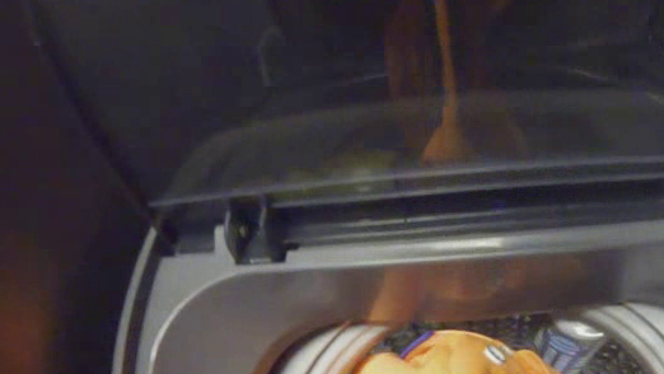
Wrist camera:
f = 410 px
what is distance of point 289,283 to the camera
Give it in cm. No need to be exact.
Approximately 19 centimetres
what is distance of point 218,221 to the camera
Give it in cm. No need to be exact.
Approximately 23 centimetres
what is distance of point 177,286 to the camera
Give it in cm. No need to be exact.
Approximately 21 centimetres
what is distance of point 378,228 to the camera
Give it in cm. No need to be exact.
Approximately 19 centimetres
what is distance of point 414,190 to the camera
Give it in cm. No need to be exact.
Approximately 19 centimetres
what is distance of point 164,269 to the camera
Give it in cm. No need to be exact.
Approximately 22 centimetres
